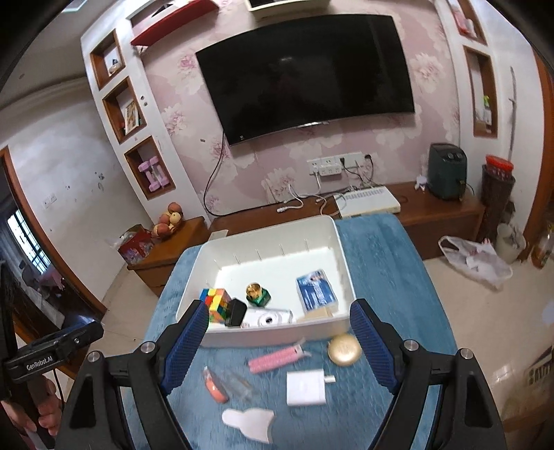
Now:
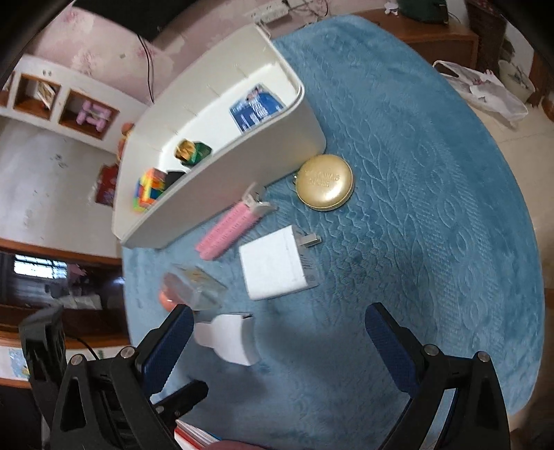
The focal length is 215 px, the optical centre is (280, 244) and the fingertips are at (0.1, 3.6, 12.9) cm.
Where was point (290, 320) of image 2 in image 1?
[303, 420]
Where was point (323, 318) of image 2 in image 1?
[325, 422]
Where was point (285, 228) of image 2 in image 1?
[320, 371]
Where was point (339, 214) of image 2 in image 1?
[347, 368]
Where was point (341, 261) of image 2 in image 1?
[343, 393]
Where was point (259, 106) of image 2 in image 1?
[319, 290]
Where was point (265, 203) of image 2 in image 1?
[307, 353]
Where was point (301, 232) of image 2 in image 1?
[325, 374]
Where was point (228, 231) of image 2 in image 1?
[278, 361]
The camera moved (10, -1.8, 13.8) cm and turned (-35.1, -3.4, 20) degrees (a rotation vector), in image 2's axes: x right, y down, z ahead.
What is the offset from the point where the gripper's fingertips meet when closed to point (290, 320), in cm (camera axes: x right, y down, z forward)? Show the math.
Match in image 1: (303, 420)
Lens distortion: too large to triangulate
Depth ~ 19.5 cm
Right of the camera ~ 0.9 cm
Down from the camera ~ 7.3 cm
Offset = (right, down, depth) - fingertips = (0.9, 7.3, 19.5) - (0.1, 3.6, 12.9) = (0.8, 3.7, 6.6) cm
Would the fingertips close on that exact spot? no
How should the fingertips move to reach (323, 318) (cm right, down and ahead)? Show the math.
Match in image 1: (325, 422)
Lens distortion: too large to triangulate
Depth ~ 18.0 cm
Right of the camera ~ 3.8 cm
Down from the camera ~ 6.6 cm
Offset = (right, down, depth) - fingertips = (3.8, 6.6, 18.0) - (0.1, 3.6, 12.9) = (3.7, 3.0, 5.1) cm
Would the fingertips close on that exact spot? no
